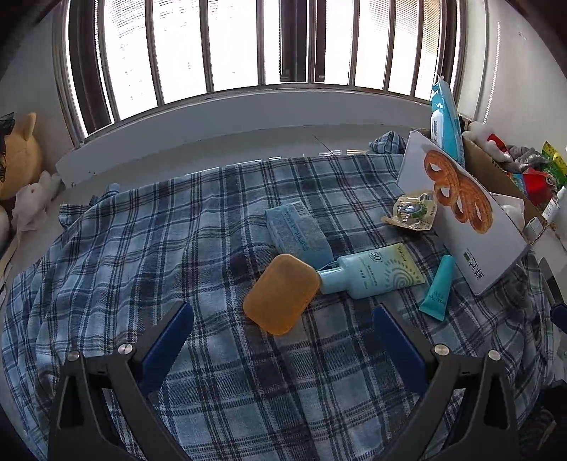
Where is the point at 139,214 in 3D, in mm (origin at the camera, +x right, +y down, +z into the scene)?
(-204, -37, 259)

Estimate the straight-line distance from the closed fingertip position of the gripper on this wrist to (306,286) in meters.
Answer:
0.035

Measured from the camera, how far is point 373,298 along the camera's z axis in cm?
17.7

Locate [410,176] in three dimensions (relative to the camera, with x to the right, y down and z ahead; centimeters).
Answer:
(17.5, -8.7, 25.4)

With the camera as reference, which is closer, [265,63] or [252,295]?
[252,295]

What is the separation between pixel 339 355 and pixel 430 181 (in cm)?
22.3

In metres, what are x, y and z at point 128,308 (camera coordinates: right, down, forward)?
(-0.148, 0.066, 0.162)

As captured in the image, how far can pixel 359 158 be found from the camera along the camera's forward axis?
12.48 inches

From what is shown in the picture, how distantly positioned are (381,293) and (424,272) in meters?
0.070

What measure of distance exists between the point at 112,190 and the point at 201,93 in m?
0.290

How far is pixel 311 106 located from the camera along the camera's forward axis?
0.431 m

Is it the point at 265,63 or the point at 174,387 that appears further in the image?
the point at 265,63

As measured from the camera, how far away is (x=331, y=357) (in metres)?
0.147

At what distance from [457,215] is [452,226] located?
16mm

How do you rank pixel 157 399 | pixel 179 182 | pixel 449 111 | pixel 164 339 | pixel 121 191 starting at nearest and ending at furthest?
pixel 164 339 → pixel 157 399 → pixel 449 111 → pixel 179 182 → pixel 121 191

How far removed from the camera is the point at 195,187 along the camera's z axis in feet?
0.916

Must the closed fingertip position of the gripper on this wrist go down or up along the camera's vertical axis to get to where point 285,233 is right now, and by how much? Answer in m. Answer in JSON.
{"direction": "up", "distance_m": 0.041}

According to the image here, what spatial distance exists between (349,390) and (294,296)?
86mm

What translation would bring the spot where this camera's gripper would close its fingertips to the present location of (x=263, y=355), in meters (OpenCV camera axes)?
(-0.014, 0.050, 0.014)

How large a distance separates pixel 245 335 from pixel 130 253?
0.173m

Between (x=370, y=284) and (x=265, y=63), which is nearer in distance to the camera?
(x=370, y=284)

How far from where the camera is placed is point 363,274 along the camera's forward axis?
17.1cm

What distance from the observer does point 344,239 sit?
0.224m

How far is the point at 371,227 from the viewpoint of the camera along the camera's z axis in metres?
0.238

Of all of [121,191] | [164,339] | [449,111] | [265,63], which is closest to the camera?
[164,339]

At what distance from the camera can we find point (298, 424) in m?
0.110

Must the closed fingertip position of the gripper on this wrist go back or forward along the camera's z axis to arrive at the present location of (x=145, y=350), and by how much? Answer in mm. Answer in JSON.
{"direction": "back", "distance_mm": 70}
